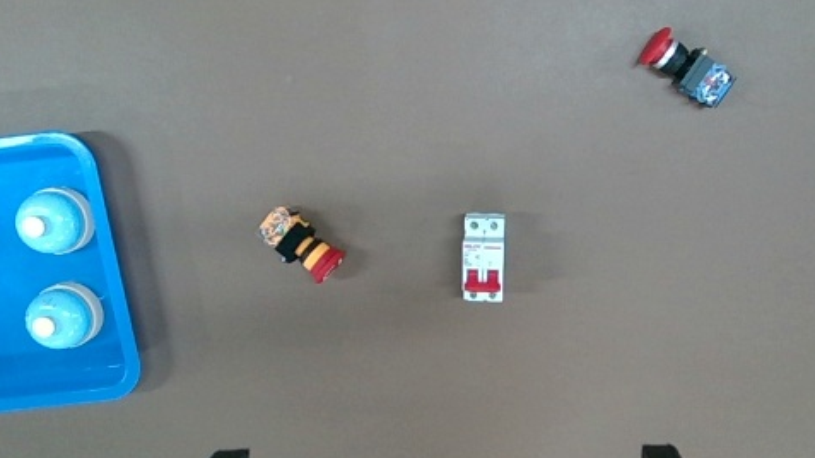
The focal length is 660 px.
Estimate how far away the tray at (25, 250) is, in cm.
64.8
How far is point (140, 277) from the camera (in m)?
0.651
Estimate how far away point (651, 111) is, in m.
0.605
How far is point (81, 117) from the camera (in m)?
0.623
